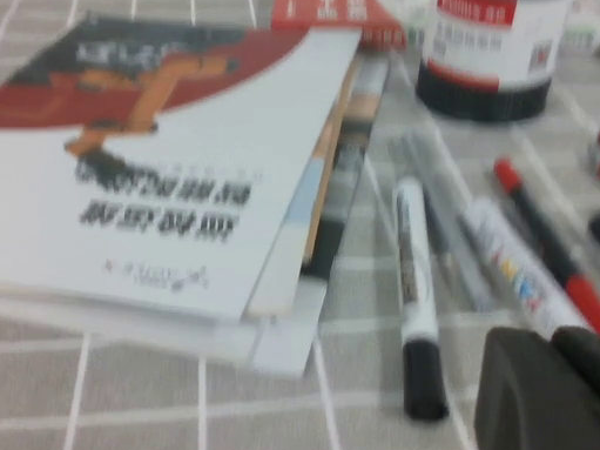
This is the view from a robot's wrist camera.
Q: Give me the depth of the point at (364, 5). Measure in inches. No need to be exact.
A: 22 inches
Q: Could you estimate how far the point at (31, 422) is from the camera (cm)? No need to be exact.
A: 27 centimetres
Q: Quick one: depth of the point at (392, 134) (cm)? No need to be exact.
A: 44 centimetres
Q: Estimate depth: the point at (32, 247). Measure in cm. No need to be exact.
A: 32 centimetres
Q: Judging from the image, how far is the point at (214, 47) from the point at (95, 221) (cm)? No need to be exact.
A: 21 centimetres
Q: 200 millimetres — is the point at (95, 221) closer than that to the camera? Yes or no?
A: No
